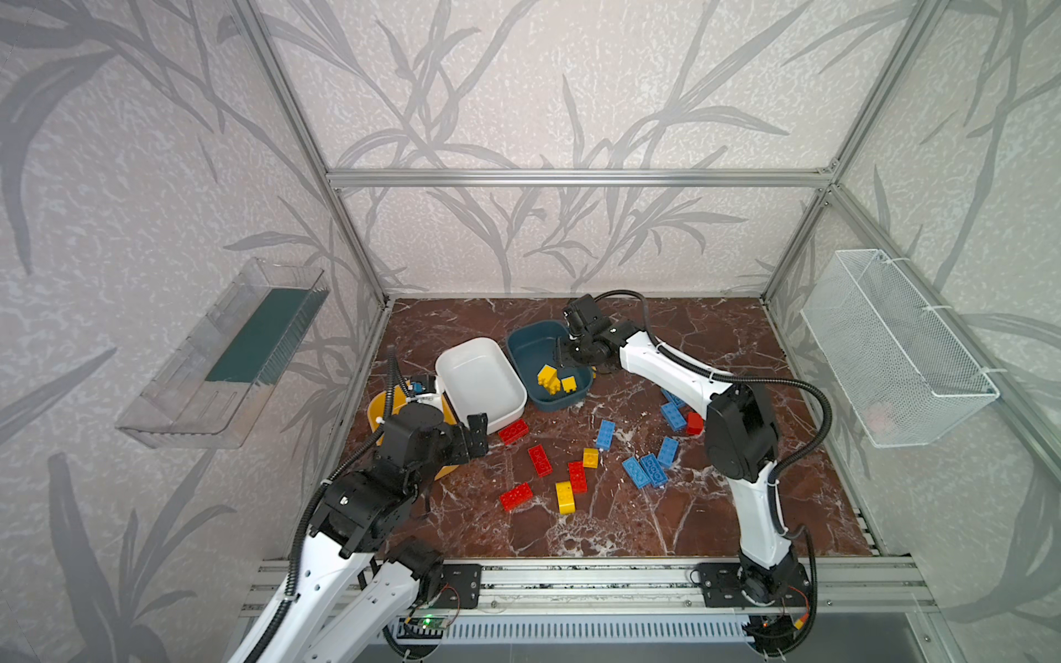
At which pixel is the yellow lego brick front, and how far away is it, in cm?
(565, 493), 84.5 cm
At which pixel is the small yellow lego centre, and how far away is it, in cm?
(590, 460), 89.6 cm
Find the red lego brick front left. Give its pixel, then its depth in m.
(521, 494), 0.844 m
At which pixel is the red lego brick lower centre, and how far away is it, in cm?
(578, 476), 86.3 cm
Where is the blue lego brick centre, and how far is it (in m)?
(606, 435), 0.935 m
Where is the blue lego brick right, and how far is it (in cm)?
(667, 454), 90.3 cm
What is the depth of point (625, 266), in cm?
119.7
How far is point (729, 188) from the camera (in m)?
1.015
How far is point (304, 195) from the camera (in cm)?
91.6
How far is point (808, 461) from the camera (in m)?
0.909
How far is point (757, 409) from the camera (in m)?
0.550
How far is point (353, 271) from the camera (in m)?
1.129
